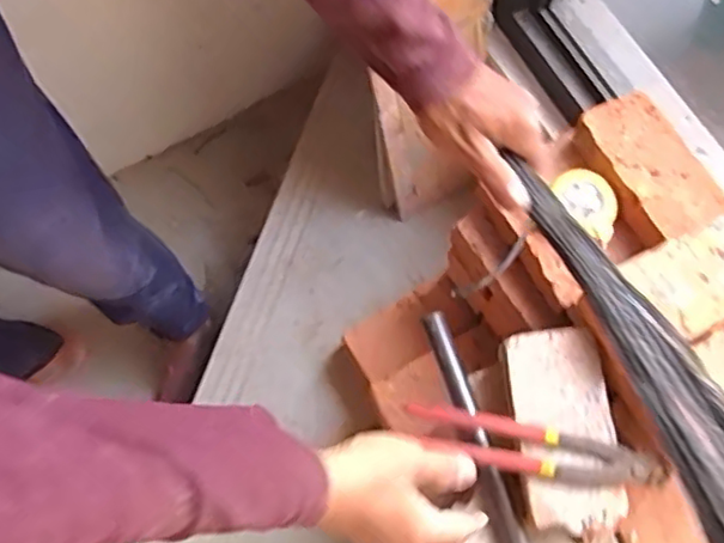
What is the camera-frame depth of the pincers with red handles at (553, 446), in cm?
60.6
